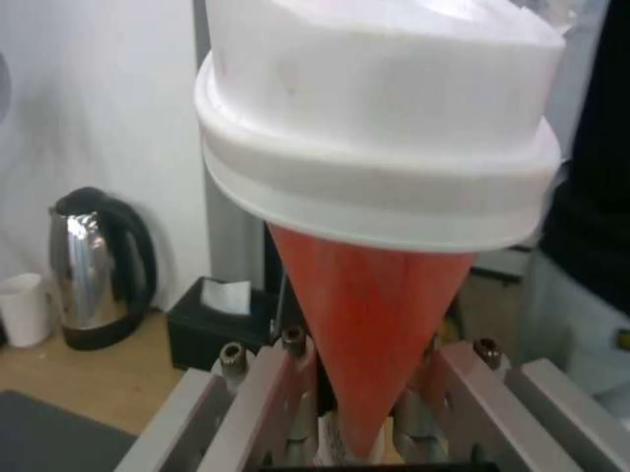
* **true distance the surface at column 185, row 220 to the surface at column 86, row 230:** 0.176 m.
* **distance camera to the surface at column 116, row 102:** 0.629 m.
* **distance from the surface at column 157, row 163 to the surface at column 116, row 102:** 0.116 m.
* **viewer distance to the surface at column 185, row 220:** 0.674 m.
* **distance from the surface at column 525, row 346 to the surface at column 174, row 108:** 0.864 m.
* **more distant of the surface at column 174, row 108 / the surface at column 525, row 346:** The surface at column 525, row 346.
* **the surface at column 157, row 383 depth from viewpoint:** 0.599 m.
